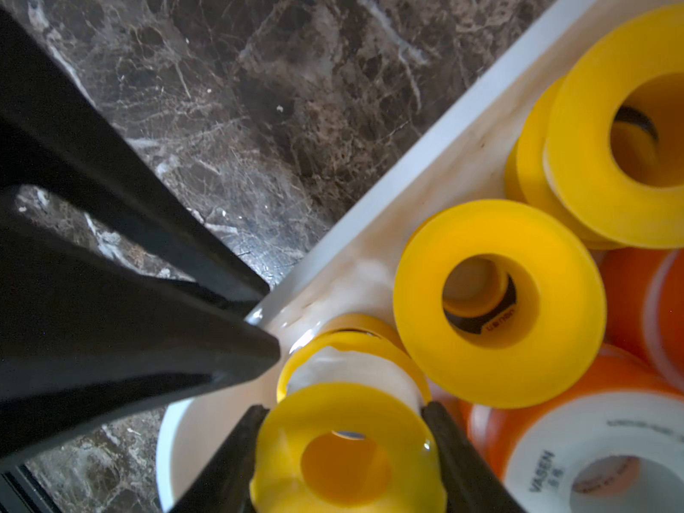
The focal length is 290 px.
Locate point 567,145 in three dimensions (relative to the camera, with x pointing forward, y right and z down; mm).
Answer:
(79, 63, -29)

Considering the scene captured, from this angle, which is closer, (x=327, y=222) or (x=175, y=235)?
(x=175, y=235)

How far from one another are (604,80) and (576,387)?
0.08m

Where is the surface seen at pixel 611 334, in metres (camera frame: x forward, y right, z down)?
(0.111, 0.105, 0.028)

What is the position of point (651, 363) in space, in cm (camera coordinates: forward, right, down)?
(9.7, 10.6, 3.4)

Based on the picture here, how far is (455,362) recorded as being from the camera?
0.09 metres

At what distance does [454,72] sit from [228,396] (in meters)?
0.16

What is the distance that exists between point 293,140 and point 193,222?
0.09 meters

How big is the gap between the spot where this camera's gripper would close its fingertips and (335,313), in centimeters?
5.3

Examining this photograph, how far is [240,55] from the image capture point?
141 millimetres

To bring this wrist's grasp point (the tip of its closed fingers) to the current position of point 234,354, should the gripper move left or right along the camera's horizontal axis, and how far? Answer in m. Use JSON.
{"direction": "left", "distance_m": 0.026}

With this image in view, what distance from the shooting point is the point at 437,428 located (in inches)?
3.16

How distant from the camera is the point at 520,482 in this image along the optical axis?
90 millimetres

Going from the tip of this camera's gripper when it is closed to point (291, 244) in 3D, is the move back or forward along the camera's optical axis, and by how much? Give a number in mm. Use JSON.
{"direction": "forward", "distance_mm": 53}

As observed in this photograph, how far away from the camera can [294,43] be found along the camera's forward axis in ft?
0.44

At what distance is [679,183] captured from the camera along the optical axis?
0.250 ft

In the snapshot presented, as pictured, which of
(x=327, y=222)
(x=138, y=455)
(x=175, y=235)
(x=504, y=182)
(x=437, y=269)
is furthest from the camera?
(x=138, y=455)

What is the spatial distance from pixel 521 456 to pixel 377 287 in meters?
0.08

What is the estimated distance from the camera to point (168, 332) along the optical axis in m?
0.05

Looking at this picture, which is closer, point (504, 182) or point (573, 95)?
point (573, 95)

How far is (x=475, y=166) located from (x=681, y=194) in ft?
0.20

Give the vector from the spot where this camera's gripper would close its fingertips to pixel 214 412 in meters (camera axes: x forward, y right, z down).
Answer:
(0.018, -0.051, 0.007)

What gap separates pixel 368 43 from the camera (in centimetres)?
12.8

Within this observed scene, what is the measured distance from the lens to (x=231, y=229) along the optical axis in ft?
0.51

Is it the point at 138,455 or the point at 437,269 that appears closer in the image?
the point at 437,269

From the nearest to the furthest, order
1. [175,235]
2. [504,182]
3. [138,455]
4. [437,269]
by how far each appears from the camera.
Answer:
1. [175,235]
2. [437,269]
3. [504,182]
4. [138,455]

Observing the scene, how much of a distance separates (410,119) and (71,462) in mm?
302
